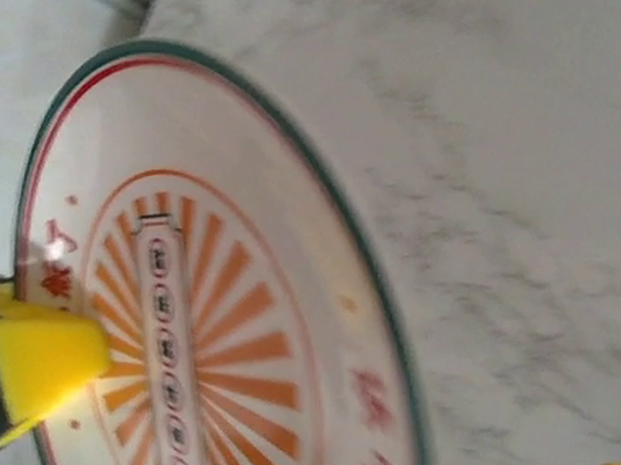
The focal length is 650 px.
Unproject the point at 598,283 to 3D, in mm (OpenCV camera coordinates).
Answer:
(119, 21, 273)

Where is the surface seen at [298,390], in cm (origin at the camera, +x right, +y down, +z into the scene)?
(-0.3, 3.6, 14.4)

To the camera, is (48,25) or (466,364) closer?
(466,364)

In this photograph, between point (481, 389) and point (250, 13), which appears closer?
point (481, 389)

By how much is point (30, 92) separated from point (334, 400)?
671 millimetres

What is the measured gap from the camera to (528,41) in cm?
33.3

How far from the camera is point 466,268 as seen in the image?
31.9 cm

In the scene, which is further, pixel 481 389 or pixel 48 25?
pixel 48 25

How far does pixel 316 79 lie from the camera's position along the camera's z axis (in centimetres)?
44.8

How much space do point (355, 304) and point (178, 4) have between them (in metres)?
0.598

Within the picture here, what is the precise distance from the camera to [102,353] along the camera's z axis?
204 mm

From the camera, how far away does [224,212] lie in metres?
0.151

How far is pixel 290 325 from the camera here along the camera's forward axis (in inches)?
5.61

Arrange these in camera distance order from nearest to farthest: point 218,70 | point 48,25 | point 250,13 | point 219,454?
point 218,70 → point 219,454 → point 250,13 → point 48,25

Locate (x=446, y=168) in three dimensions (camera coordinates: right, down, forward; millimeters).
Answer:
(71, -33, 345)

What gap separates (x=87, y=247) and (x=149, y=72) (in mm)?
70

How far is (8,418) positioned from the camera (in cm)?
19.7

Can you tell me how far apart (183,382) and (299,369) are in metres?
0.048

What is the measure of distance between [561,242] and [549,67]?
0.090 metres

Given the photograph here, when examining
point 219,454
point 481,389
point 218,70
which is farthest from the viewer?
point 481,389

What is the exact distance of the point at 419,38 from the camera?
1.277 ft

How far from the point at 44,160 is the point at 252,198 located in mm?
93

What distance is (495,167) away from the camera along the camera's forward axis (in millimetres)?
324
